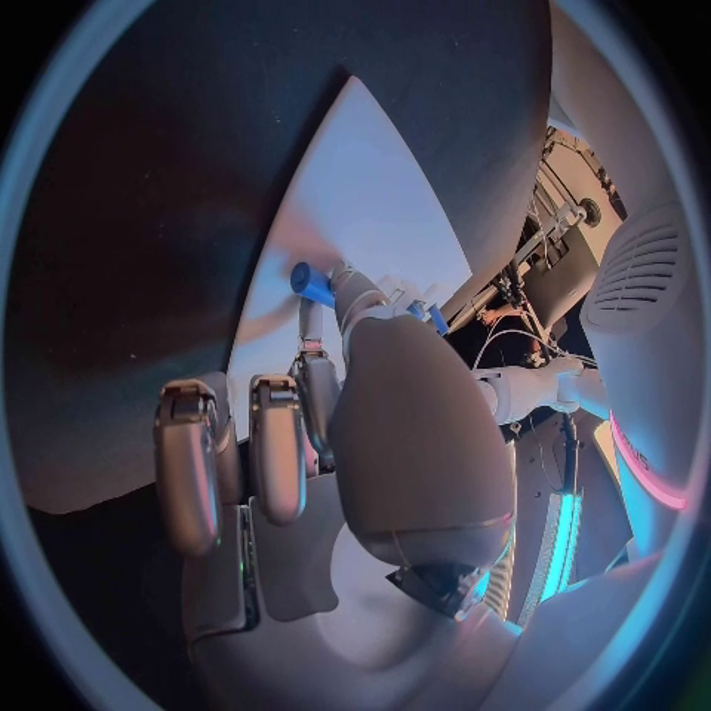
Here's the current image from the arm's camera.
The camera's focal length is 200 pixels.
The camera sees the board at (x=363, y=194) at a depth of 89 mm.
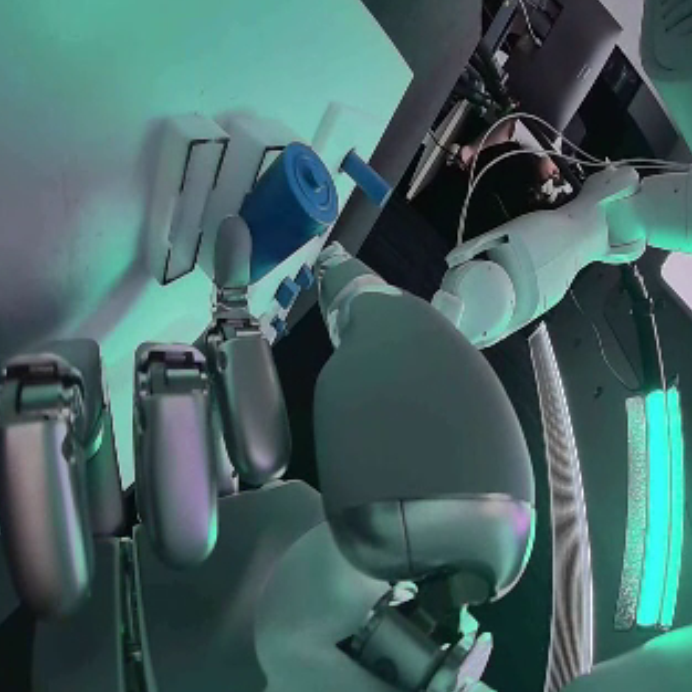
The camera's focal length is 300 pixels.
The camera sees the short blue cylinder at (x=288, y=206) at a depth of 106 mm.
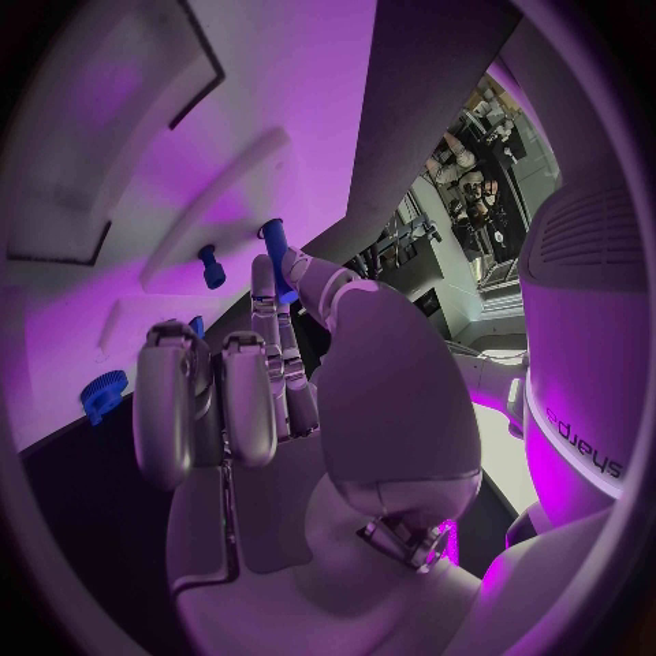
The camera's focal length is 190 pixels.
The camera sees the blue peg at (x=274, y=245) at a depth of 121 mm.
